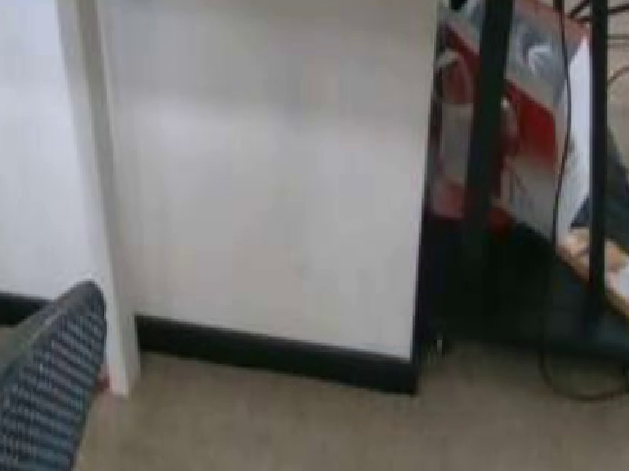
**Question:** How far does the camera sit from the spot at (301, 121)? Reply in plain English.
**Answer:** From the viewpoint of this photo, the spot at (301, 121) is 96.4 cm away.

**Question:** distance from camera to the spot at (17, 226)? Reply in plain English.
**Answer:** The camera depth at the spot at (17, 226) is 111.5 cm.

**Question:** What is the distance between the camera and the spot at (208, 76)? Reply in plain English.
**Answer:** From where the picture was taken, the spot at (208, 76) is about 96.0 cm away.

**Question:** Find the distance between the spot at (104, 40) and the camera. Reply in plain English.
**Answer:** The z-distance from the camera to the spot at (104, 40) is 96.3 cm.

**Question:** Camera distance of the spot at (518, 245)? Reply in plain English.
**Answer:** From the viewpoint of this photo, the spot at (518, 245) is 124.7 cm away.

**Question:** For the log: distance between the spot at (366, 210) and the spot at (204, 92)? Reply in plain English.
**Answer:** The segment joining the spot at (366, 210) and the spot at (204, 92) has a length of 24.9 cm.

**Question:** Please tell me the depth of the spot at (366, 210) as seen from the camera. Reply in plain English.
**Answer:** The depth of the spot at (366, 210) is 100.1 cm.

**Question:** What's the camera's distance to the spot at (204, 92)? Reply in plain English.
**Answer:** The spot at (204, 92) has a depth from the camera of 96.9 cm.

